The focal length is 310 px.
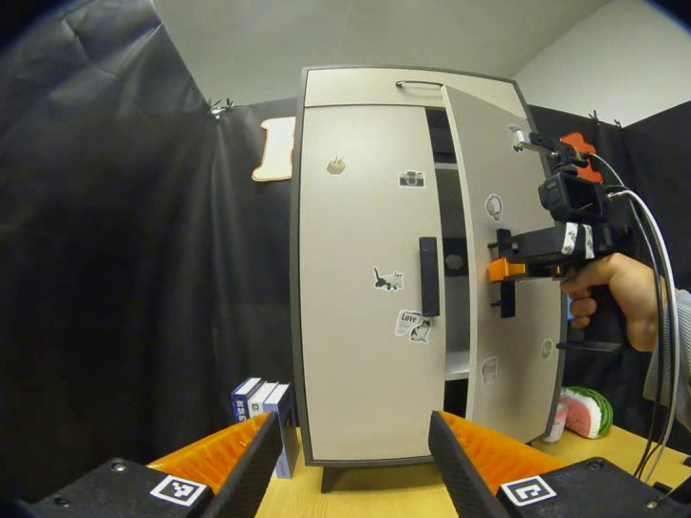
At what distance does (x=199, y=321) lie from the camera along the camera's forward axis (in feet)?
2.864

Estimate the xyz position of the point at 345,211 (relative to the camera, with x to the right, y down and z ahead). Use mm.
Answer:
(0, -93, 522)

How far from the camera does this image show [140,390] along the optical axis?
1.794ft

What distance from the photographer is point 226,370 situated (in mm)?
921

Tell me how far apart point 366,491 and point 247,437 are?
0.618 m

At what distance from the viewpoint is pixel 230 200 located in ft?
3.324

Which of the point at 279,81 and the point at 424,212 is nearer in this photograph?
the point at 424,212

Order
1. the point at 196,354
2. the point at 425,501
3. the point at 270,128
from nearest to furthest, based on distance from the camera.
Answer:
the point at 425,501
the point at 196,354
the point at 270,128

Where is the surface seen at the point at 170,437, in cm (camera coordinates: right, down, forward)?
(-49.2, 54.0, 60.3)

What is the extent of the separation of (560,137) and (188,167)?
134.3 cm

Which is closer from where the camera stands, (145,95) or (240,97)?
(145,95)

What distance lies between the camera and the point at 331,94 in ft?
1.866

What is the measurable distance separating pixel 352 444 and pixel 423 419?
148 mm

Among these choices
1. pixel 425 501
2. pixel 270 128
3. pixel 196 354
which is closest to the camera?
pixel 425 501

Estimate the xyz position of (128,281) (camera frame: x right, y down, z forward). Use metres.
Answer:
(-0.492, 0.046, 0.566)

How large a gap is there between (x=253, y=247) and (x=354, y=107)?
61.5cm

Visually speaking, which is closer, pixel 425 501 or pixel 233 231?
pixel 425 501

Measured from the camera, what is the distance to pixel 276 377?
933 mm

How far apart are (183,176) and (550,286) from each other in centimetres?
100.0

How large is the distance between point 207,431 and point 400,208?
3.099 ft

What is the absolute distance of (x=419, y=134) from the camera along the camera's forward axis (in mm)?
545

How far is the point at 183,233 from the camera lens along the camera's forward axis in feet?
2.788

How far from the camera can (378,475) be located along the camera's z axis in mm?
551
